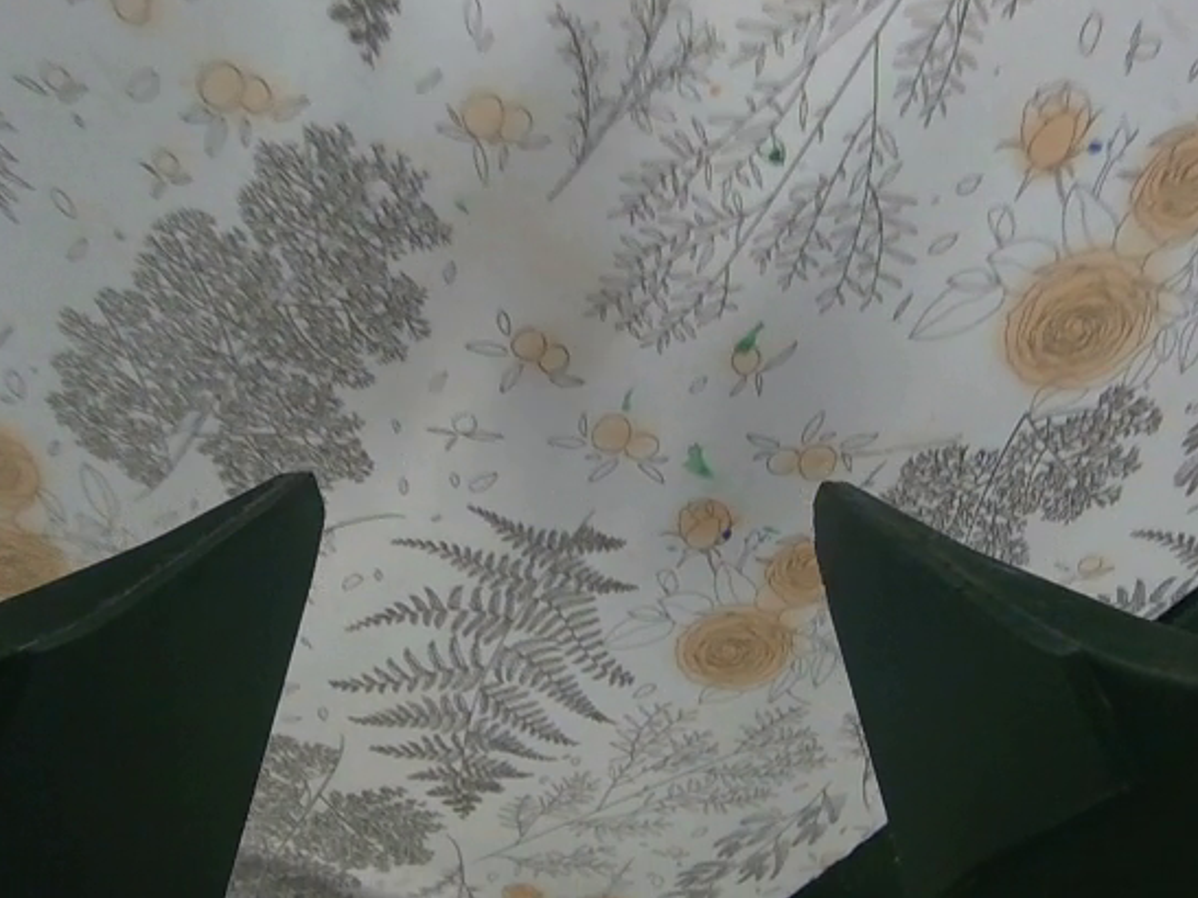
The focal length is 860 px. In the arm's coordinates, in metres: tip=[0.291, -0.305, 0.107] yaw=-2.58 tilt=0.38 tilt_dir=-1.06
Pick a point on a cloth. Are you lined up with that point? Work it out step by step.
Cloth: pixel (585, 209)
Going straight down, the gripper lands at: (562, 303)
Error right in the picture ≈ 0.006 m
Error up in the picture ≈ 0.026 m
Picture right, in the arm's axes = (cos(yaw), sin(yaw)) = (cos(-2.58), sin(-2.58)) = (-0.846, -0.533)
Picture up, in the arm's axes = (-sin(yaw), cos(yaw)) = (0.533, -0.846)
Move = error right × picture right + error up × picture up = 0.006 × (-0.846, -0.533) + 0.026 × (0.533, -0.846) = (0.009, -0.025) m
Goal = tip + move = (0.291, -0.305) + (0.009, -0.025) = (0.300, -0.330) m
Length of the move = √(0.009² + (-0.025)²) = 0.027 m
Lined up (within 0.02 m)? 0.027 ≥ 0.02, so no
